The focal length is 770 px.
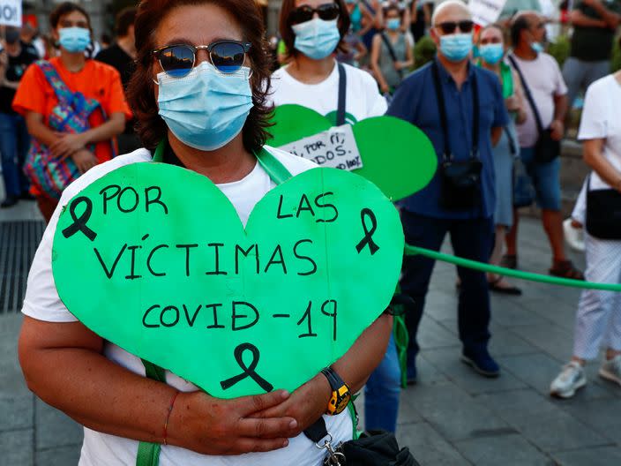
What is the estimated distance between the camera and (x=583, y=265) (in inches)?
269

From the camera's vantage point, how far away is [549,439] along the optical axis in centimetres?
371

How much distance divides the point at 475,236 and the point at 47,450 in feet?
7.98

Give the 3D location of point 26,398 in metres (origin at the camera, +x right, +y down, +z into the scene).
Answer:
(-1.50, 0.87, 4.08)

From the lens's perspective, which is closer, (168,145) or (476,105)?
(168,145)

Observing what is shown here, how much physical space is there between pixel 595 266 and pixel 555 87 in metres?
2.39

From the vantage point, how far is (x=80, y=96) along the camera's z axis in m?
4.69

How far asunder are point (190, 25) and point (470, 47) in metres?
2.89

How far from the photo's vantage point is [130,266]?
1.40 metres

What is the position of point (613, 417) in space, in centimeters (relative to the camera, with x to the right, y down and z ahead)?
(157, 95, 397)

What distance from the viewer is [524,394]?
13.8 ft

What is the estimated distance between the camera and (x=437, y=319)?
17.9 ft

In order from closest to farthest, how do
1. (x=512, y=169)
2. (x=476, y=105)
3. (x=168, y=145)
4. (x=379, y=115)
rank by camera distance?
1. (x=168, y=145)
2. (x=379, y=115)
3. (x=476, y=105)
4. (x=512, y=169)

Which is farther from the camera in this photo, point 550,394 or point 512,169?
point 512,169

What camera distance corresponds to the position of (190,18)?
64.4 inches

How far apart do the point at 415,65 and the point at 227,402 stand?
9752 millimetres

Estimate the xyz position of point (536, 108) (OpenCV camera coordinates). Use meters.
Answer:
(1.78, -0.98, 6.04)

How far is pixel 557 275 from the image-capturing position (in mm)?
6451

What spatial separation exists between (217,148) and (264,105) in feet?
1.00

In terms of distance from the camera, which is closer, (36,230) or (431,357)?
(431,357)

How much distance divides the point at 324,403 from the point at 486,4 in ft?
15.5

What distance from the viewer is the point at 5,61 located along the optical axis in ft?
29.8

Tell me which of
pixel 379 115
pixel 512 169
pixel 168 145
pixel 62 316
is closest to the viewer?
pixel 62 316
